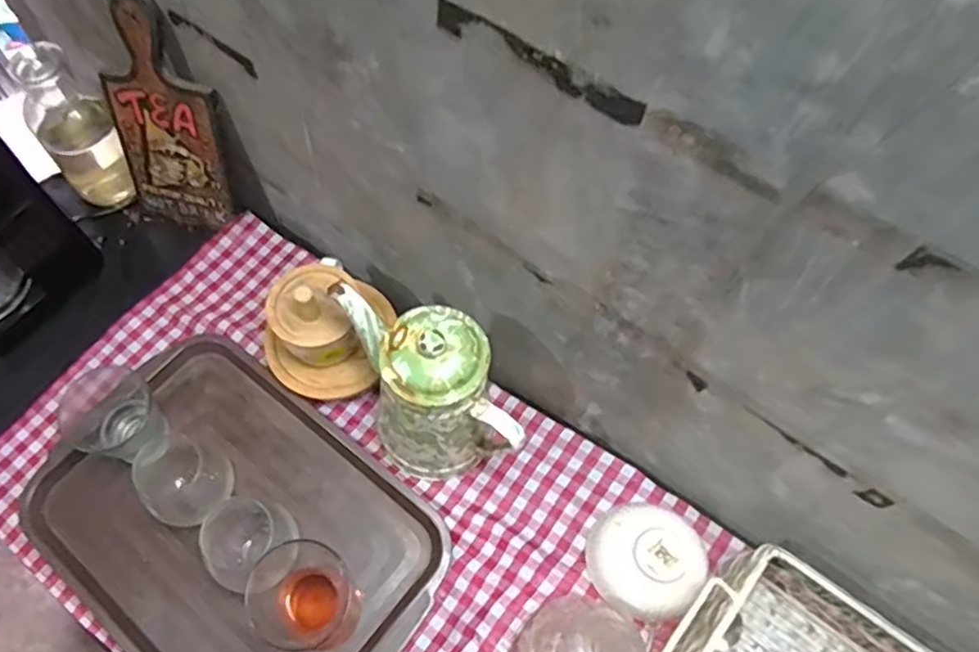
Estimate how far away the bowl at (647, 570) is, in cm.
60.0
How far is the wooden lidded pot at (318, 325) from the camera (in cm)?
70.8
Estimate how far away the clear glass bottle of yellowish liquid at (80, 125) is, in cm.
79.4
